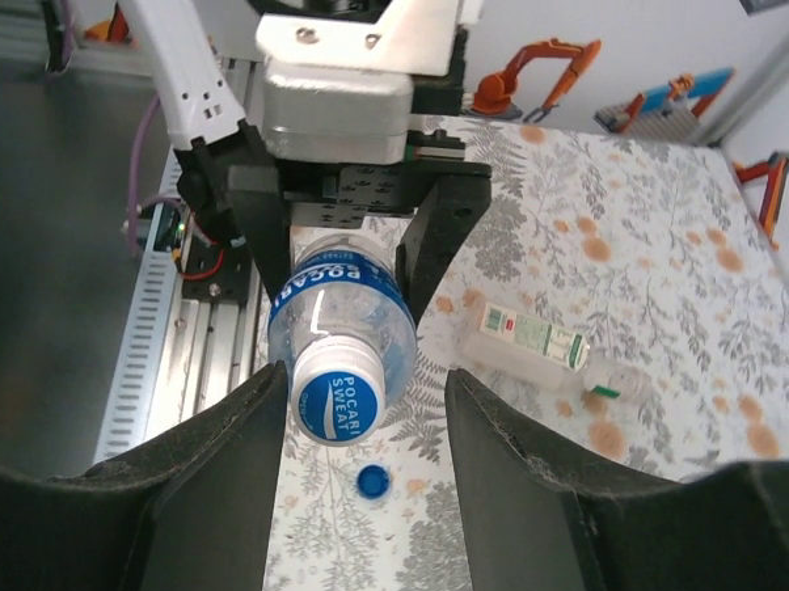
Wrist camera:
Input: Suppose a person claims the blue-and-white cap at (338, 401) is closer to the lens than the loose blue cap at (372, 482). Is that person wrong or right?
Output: right
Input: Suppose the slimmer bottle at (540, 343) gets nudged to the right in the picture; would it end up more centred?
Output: no
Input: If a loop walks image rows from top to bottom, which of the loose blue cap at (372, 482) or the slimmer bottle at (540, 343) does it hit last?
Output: the loose blue cap
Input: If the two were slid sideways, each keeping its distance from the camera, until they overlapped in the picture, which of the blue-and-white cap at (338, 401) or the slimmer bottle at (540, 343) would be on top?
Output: the blue-and-white cap
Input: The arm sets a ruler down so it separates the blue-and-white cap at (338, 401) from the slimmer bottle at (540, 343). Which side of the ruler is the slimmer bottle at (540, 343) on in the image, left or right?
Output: right
